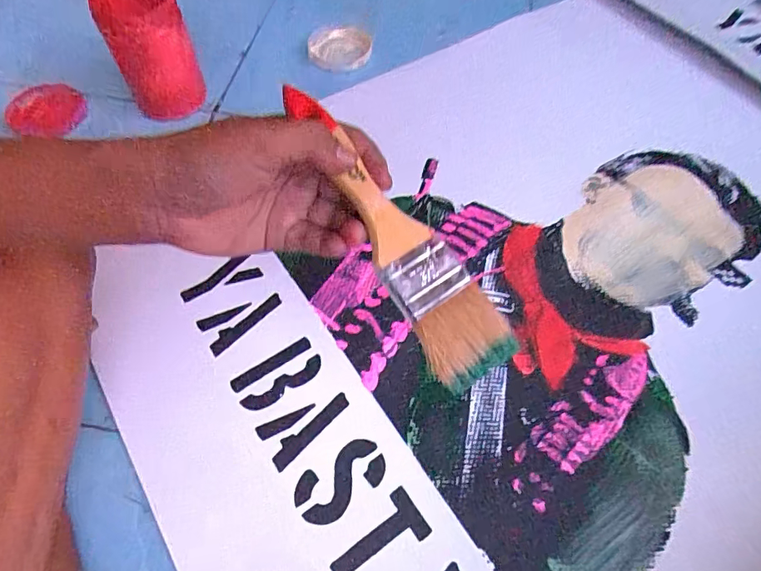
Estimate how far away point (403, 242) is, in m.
0.23
